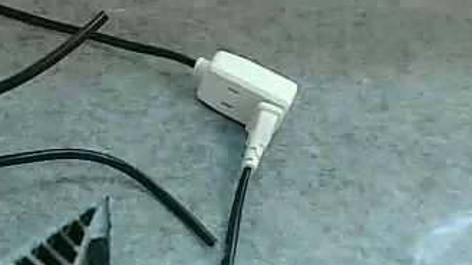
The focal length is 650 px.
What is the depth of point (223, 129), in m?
0.355
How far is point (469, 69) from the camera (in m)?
0.455
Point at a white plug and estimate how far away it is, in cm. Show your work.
Pixel: (241, 89)
Opposite edges: (199, 85), (277, 128)
Span in the image = √((277 - 199)² + (128 - 85)²) = 89 px
Physical span ≈ 5.0 cm
Distance from the camera = focal length · physical span / span in the image = 650 · 5.0 / 89 = 36.5 cm
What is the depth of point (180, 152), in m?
0.335
